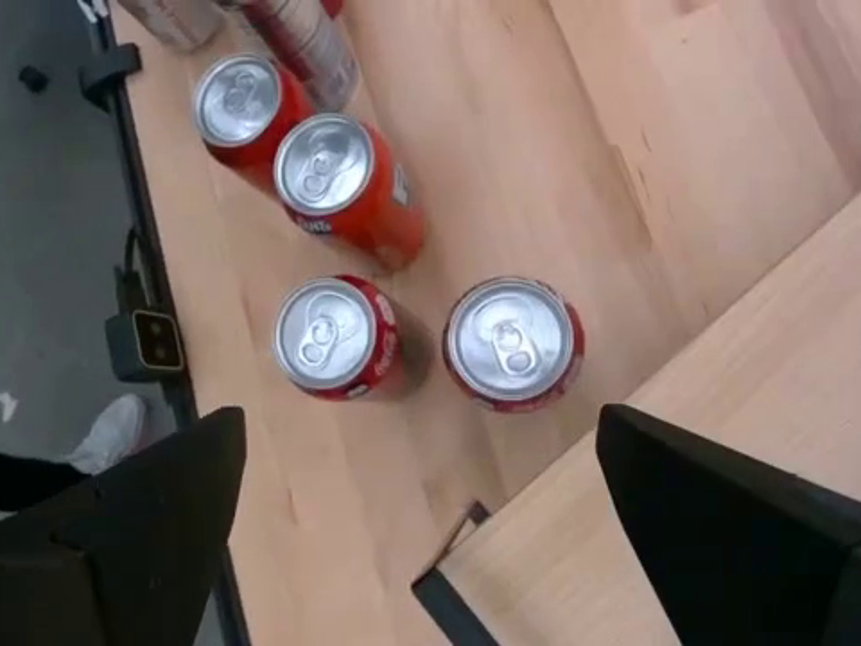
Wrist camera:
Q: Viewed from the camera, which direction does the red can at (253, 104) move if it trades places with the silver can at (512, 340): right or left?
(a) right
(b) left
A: (a)
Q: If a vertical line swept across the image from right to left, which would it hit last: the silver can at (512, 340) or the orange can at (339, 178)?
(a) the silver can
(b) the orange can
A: (b)
